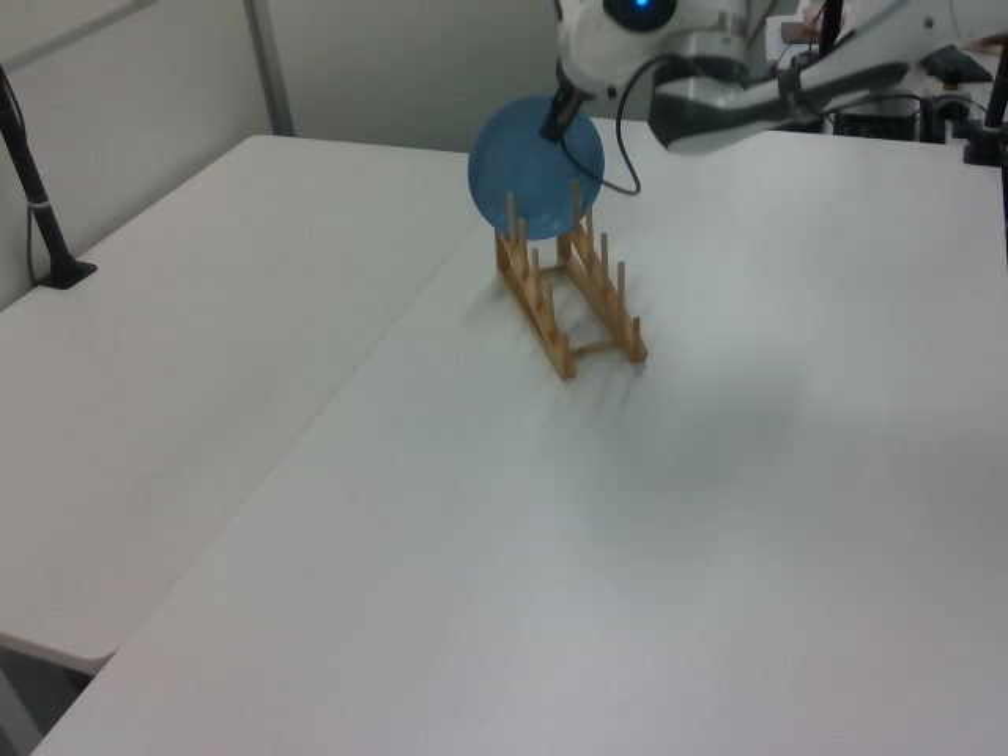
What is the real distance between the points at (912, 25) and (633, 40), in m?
0.253
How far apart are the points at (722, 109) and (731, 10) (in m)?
0.106
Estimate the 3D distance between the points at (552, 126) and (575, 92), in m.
0.064
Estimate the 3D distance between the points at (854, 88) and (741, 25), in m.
0.151
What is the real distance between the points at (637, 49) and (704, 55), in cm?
7.5
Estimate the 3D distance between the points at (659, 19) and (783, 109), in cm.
15.1
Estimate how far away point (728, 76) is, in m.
0.985
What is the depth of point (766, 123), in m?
0.972
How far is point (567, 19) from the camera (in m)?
1.069
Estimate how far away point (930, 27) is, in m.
0.860
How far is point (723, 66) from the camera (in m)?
0.982
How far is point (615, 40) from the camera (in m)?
0.954
